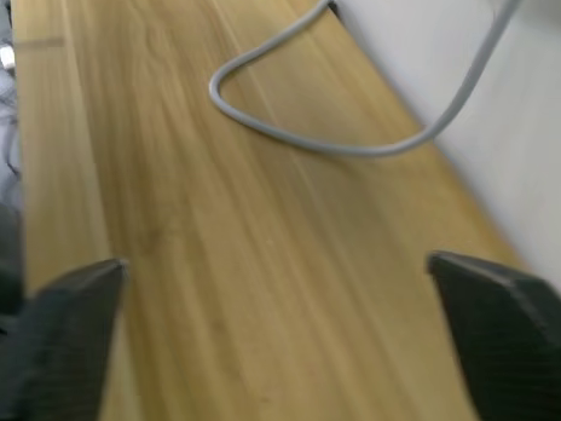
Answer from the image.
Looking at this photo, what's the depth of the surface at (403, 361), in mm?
Its depth is about 286 millimetres.
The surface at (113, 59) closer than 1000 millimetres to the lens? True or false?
True.
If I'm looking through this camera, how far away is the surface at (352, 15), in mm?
Around 513 millimetres.
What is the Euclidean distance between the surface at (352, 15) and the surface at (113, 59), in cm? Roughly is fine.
It's about 25 centimetres.
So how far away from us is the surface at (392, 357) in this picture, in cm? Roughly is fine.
It's about 29 centimetres away.
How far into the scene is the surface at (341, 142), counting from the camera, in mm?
Looks like 395 millimetres.
